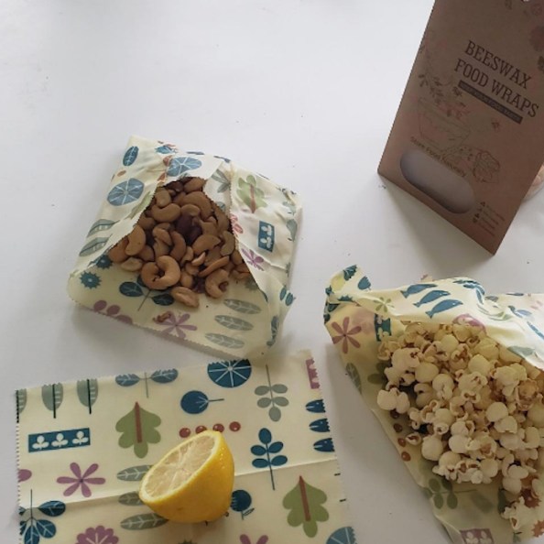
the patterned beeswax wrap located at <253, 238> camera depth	840 mm.
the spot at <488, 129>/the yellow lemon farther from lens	The spot at <488, 129>.
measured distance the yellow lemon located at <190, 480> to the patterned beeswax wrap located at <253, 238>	207 mm.
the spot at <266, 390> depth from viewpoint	793 mm.
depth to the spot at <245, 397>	787 mm.
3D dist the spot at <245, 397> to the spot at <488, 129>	254 mm.
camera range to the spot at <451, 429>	765 mm.
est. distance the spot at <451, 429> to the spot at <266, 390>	127 mm.
